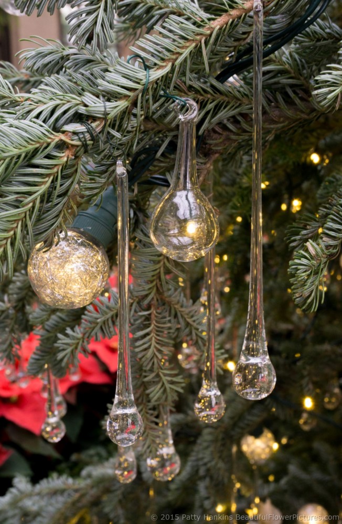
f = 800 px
Does the green light socket fit in 0.07 metres of space side to side? Return a boolean. Answer: True
